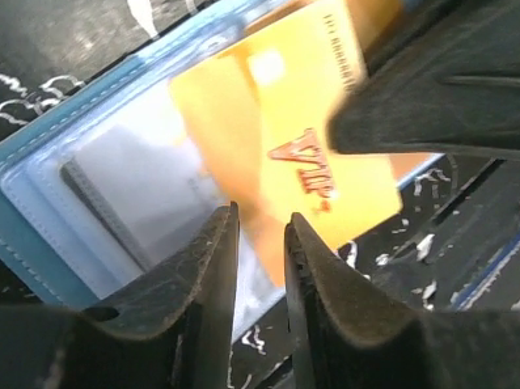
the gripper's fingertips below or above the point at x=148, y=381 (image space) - above
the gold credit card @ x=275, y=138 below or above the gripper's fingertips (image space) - above
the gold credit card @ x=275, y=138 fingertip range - 2.4 centimeters
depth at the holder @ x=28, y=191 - 12.4 centimeters
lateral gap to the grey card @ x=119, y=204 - 3.6 centimeters to the left
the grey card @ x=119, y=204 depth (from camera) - 13.5 centimeters
